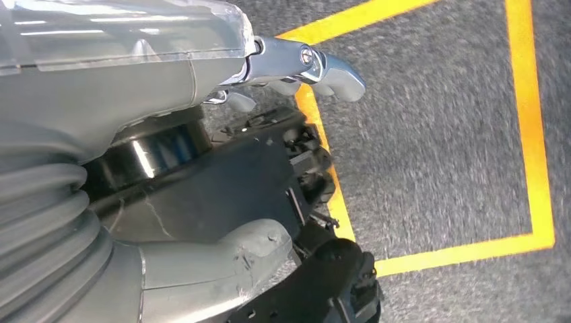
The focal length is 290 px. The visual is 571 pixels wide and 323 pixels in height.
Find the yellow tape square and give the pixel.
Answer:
[539,134]

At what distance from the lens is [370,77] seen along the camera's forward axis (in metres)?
0.69

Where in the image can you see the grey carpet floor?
[438,134]
